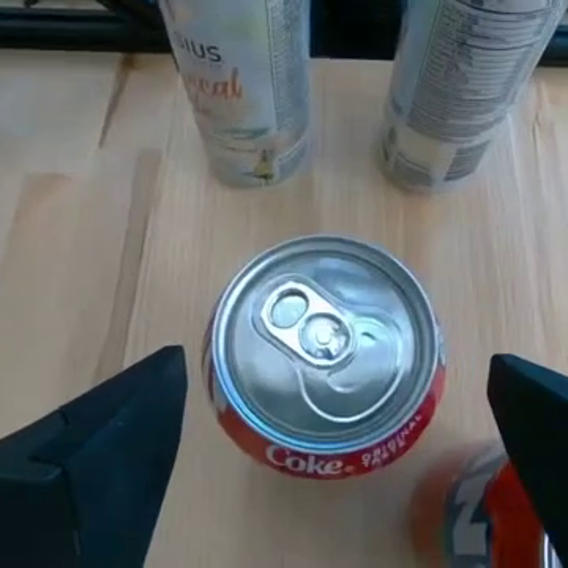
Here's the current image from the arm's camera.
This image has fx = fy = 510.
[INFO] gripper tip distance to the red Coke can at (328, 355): 1.4 cm
